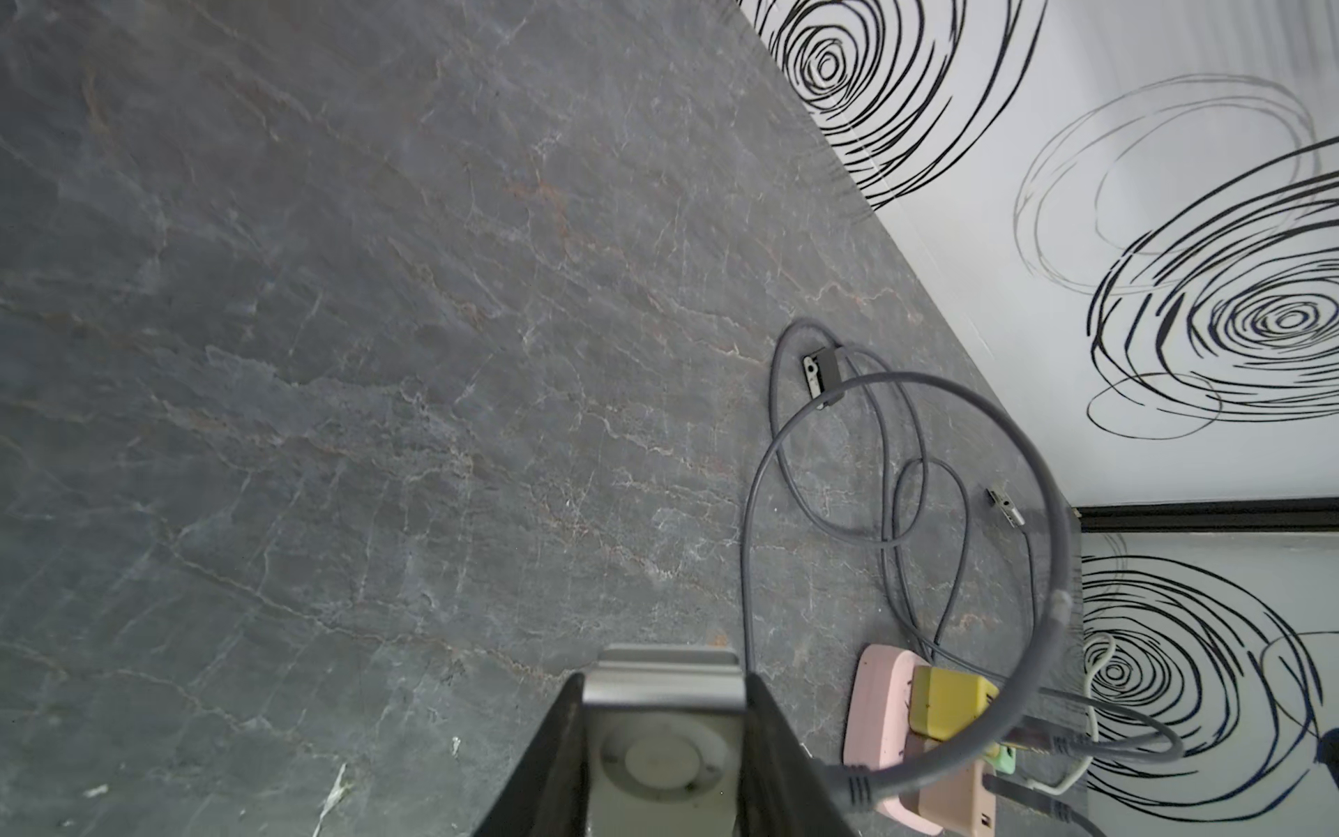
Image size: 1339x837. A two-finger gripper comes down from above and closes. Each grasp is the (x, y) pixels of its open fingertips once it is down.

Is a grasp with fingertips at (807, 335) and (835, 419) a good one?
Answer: Yes

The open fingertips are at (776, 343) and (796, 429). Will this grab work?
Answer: No

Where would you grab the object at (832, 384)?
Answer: [[801, 342], [829, 419]]

